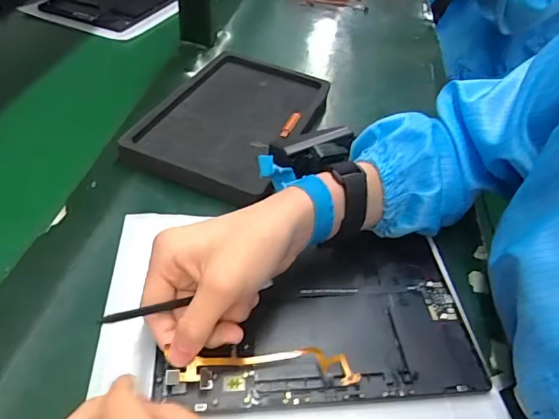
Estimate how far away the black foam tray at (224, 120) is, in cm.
51.5
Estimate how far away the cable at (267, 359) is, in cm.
30.9
